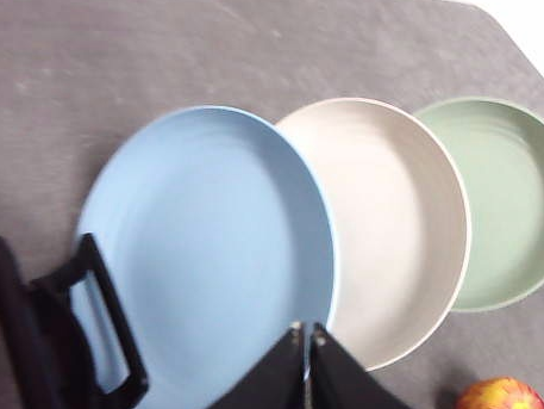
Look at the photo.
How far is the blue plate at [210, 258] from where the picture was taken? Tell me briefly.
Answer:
Looks like 35.2 centimetres.
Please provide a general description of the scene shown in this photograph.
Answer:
Three shallow round dishes, coloured blue, cream and green, are arranged in an overlapping row. A black object with a loop-shaped part is at the lower left, and a red and yellow rounded object is partly visible at the lower right. Dark gripper fingers extend into view from the bottom edge.
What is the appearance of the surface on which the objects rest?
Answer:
A mottled grey-brown surface
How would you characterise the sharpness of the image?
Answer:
Somewhat soft and slightly blurry
